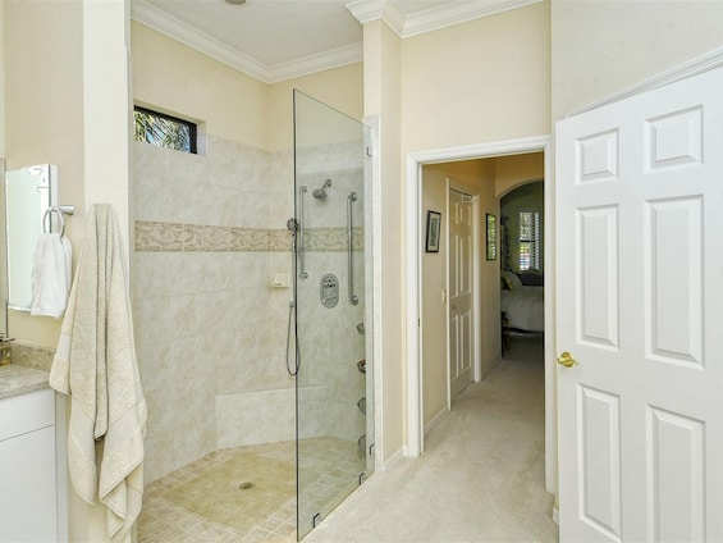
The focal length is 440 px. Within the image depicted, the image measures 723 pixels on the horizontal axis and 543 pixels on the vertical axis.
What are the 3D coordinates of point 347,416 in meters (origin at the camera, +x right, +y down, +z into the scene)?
(-0.09, 0.91, 2.76)

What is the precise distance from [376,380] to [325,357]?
516mm

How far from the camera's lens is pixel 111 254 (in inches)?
71.6

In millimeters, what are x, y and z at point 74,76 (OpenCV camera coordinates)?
(-1201, -817, 1838)

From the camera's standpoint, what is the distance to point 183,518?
8.14ft

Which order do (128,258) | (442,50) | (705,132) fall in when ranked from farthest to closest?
(442,50), (128,258), (705,132)

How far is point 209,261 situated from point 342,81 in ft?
5.92

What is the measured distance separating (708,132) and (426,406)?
2738mm

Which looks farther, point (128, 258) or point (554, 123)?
point (554, 123)

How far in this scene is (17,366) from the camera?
2086mm

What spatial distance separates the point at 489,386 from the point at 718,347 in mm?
3473

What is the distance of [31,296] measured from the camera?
2096mm

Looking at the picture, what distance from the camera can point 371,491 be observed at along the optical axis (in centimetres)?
273

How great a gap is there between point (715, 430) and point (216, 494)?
102 inches

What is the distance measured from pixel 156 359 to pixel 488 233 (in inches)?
155

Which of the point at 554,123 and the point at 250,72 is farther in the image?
the point at 250,72

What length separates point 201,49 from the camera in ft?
10.6

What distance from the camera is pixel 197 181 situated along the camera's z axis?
324 cm

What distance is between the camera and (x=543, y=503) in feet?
8.48

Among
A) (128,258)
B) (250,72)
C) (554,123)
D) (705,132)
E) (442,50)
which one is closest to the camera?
(705,132)

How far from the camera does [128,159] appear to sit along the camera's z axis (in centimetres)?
201

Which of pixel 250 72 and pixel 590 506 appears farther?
pixel 250 72

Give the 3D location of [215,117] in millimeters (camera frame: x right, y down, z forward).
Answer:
(-1130, -1193, 3404)
